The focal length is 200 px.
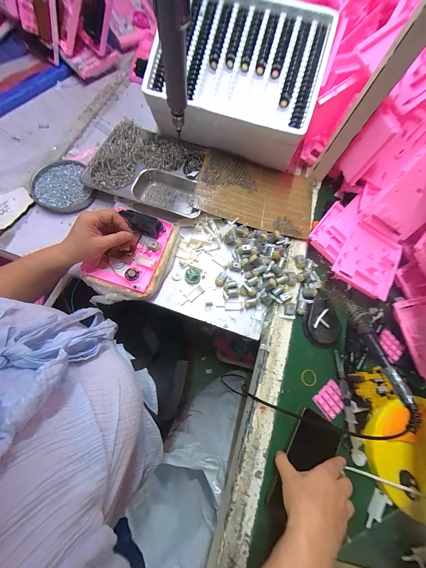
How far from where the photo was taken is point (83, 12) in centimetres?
51.2

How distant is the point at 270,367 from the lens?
1.284 feet

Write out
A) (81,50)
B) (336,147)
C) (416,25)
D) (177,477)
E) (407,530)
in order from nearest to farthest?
(416,25) < (407,530) < (336,147) < (81,50) < (177,477)

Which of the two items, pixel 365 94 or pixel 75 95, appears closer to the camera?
pixel 365 94

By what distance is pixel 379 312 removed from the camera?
458mm

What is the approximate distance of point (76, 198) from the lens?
0.478 meters

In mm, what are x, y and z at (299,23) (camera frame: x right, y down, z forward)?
(181, -541, 417)

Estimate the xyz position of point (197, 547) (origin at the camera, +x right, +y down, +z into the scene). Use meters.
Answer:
(-0.042, 0.714, 0.540)

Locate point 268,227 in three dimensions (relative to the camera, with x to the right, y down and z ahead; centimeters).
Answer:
(13.1, -13.4, 47.5)

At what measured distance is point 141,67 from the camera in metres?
0.586

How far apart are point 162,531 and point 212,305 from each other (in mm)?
714

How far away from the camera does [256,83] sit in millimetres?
420

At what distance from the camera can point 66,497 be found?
0.476 ft

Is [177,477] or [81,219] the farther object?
[177,477]

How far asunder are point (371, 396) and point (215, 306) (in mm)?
343

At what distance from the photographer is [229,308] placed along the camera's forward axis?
17.12 inches

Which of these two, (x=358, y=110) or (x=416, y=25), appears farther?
(x=358, y=110)

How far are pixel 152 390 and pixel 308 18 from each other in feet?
2.550

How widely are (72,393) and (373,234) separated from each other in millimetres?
618

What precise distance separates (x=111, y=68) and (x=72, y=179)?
410 millimetres

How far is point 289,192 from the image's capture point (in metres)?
0.518

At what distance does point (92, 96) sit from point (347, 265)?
83.6 centimetres

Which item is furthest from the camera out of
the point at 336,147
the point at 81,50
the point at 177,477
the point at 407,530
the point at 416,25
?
the point at 177,477
